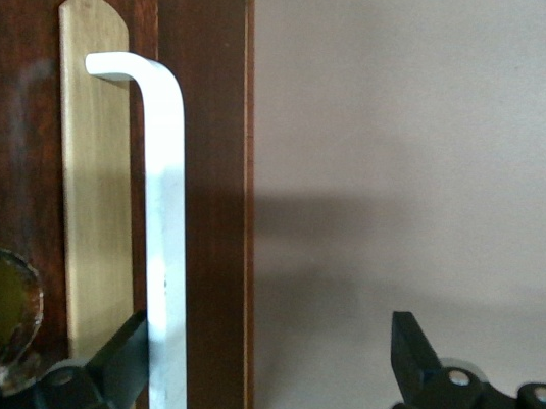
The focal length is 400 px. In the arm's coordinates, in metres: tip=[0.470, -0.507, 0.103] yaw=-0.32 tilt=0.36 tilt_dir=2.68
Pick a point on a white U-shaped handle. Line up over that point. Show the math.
White U-shaped handle: at (159, 87)
Spot straight below the gripper: (343, 266)
Error right in the image ~ -0.024 m
Error up in the image ~ 0.096 m
Image right, in the arm's axes = (cos(yaw), sin(yaw)) = (cos(-0.32), sin(-0.32)) = (0.949, -0.315)
Image up, in the arm's axes = (-sin(yaw), cos(yaw)) = (0.315, 0.949)
Move = error right * image right + error up * image up = -0.024 * (0.949, -0.315) + 0.096 * (0.315, 0.949) = (0.007, 0.099) m
Target = tip + move = (0.470, -0.507) + (0.007, 0.099) = (0.477, -0.408) m
Distance to move = sqrt(0.007**2 + 0.099**2) = 0.099 m
Lined up already (within 0.02 m)? 0.099 >= 0.02, so no
